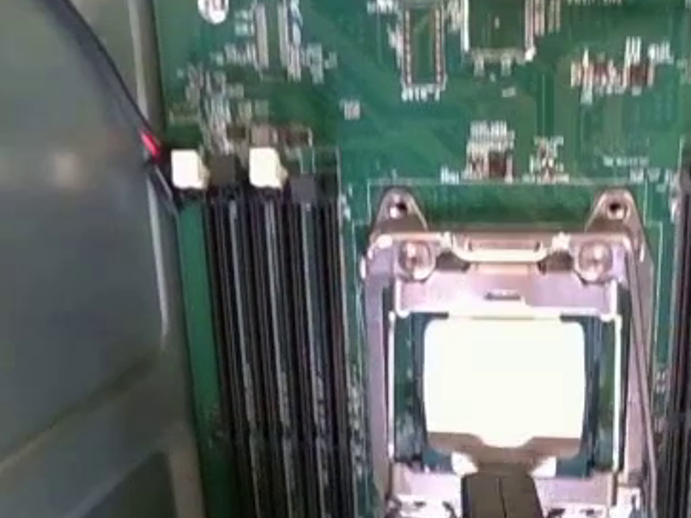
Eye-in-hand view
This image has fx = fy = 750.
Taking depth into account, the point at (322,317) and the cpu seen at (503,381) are 5.3 centimetres apart.
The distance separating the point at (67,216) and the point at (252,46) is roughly 6.5 centimetres.
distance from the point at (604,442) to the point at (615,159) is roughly 7.6 centimetres
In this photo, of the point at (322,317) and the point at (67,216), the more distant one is the point at (322,317).
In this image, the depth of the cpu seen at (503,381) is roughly 19.6 centimetres.
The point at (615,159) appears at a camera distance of 18.4 centimetres.
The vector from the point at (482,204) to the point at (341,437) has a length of 7.8 centimetres.
